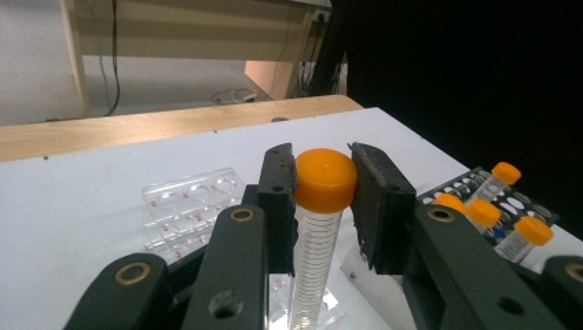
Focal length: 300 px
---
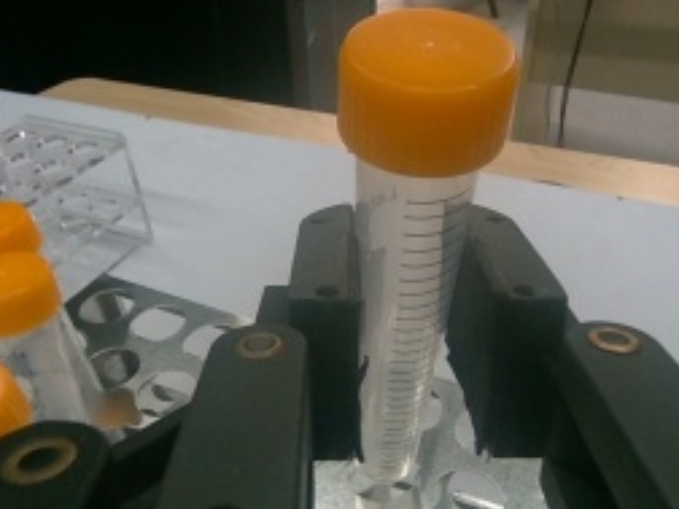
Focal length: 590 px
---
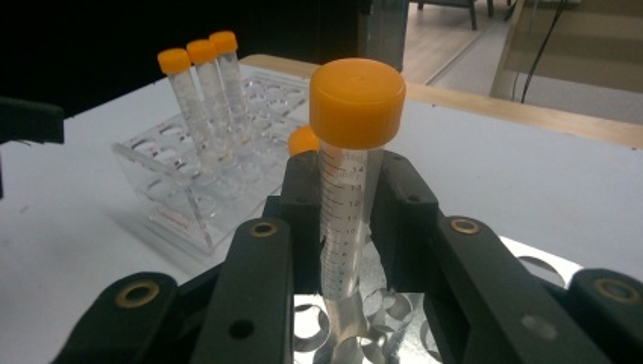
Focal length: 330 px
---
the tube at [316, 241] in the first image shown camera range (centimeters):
9.7
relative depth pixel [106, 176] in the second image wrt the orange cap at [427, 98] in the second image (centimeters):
29.9
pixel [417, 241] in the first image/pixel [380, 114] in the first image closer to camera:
pixel [417, 241] in the first image
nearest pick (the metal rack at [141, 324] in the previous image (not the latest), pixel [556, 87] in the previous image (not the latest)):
metal rack at [141, 324] in the previous image (not the latest)
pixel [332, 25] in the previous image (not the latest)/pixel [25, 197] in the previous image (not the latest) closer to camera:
pixel [25, 197] in the previous image (not the latest)
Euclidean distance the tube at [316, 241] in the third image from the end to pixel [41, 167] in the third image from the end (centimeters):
34.3
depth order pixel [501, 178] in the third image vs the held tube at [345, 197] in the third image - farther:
pixel [501, 178] in the third image
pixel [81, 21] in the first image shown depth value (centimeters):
119.2
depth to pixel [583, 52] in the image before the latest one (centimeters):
140.3
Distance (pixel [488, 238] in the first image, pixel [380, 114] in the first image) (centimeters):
40.9
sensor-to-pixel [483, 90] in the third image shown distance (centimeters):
202.1
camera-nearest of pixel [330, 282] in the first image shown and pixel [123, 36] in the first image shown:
pixel [330, 282] in the first image shown
